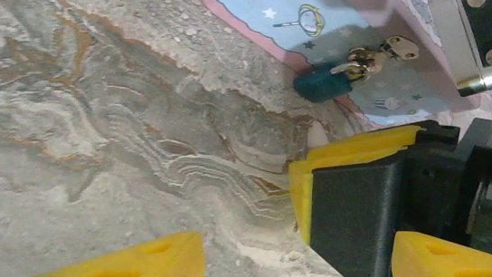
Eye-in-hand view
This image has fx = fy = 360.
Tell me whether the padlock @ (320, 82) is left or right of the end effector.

right

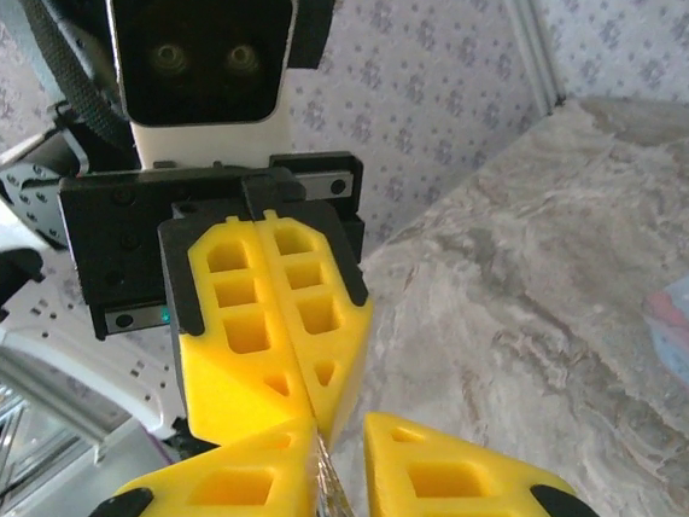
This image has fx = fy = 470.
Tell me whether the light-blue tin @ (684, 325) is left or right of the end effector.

right

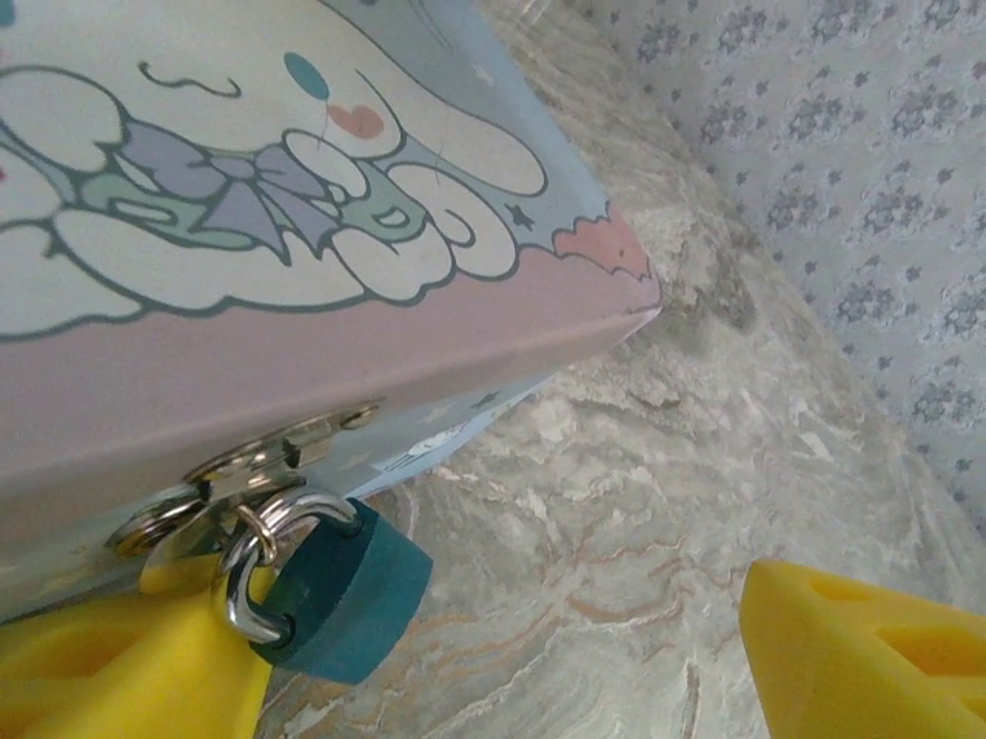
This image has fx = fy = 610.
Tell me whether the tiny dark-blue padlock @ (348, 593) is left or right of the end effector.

left

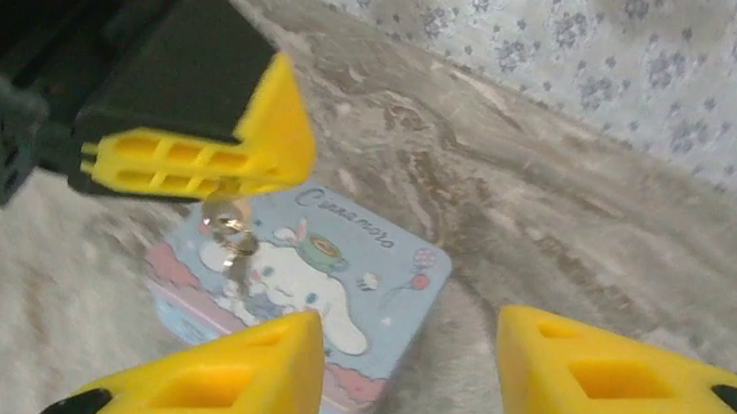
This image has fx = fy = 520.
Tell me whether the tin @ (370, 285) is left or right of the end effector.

left

